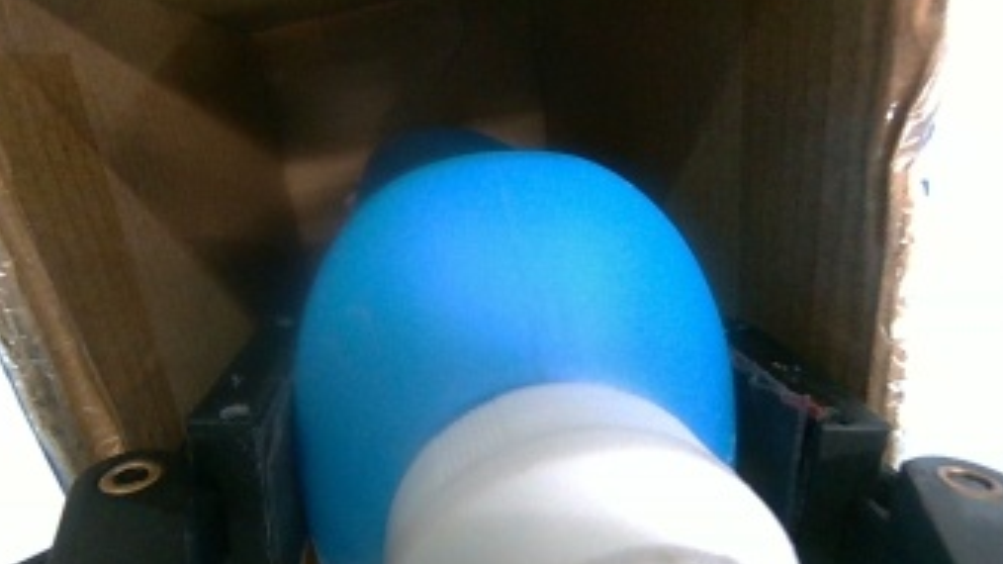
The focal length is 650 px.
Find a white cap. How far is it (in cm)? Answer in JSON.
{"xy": [589, 547], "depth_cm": 4.9}
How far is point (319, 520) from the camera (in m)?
0.08
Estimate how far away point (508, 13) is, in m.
0.23
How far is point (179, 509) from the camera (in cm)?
6.4
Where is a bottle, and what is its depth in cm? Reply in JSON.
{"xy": [544, 529], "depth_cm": 5.0}
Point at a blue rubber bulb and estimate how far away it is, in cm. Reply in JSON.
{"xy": [508, 277], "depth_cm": 7.3}
